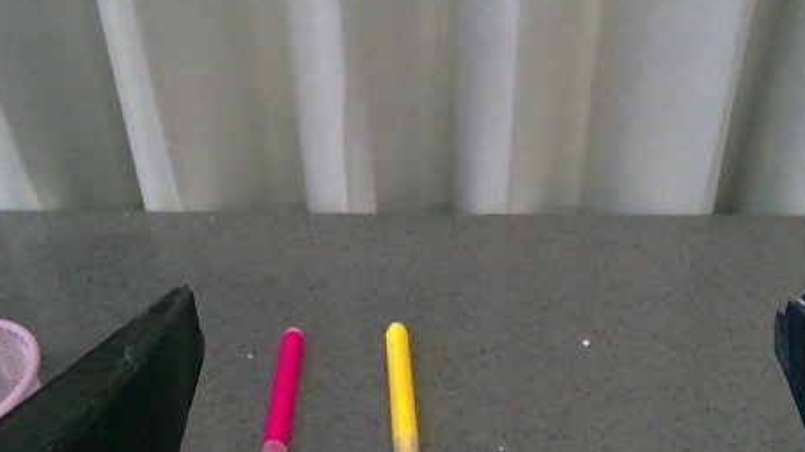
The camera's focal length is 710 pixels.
To narrow the gripper's gap from the yellow marker at (403, 401), is a move to the left or to the right needed?
Left

Moving left or right — which one takes the gripper away from the pink pen at (284, 394)?
Right

